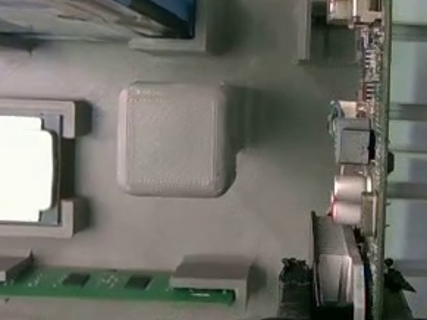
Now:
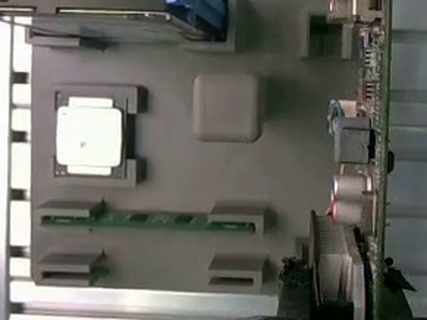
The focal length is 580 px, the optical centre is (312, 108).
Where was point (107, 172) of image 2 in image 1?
[34, 217]
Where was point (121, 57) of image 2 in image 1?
[55, 62]
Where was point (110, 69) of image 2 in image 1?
[41, 77]
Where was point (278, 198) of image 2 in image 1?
[268, 251]
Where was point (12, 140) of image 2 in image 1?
out of view
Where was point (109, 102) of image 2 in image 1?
[36, 121]
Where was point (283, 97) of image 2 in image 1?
[276, 114]
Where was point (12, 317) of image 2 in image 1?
out of view
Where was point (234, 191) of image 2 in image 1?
[207, 242]
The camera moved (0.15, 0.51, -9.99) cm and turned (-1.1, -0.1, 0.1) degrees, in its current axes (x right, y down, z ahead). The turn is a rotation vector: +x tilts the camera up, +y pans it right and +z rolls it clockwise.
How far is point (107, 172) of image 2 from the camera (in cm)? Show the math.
Same point in image 1: (34, 217)
Lens distortion: small
With the camera's turn undone = (34, 217) rotated by (1.1, 0.1, -0.1) degrees = (36, 206)
Parallax in x = 36 - 107 = -71 px
Pixels from centre = 36 - 312 = -276 px
Depth = (focal length * move right - pixels from centre * move ahead) / parallax = (580 * 0.15 - (-276) * (-9.99)) / (-71) = (87 - 2757.24) / (-71) = -2670.24 / (-71) = 37.6 cm
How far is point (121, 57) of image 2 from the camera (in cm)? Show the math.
Same point in image 1: (55, 62)
Lens distortion: small
With the camera's turn undone = (55, 62) rotated by (1.1, 0.1, -0.1) degrees = (56, 51)
Parallax in x = 56 - 121 = -65 px
Pixels from centre = 56 - 312 = -256 px
Depth = (focal length * move right - pixels from centre * move ahead) / parallax = (580 * 0.15 - (-256) * (-9.99)) / (-65) = (87 - 2557.44) / (-65) = -2470.44 / (-65) = 38.0 cm
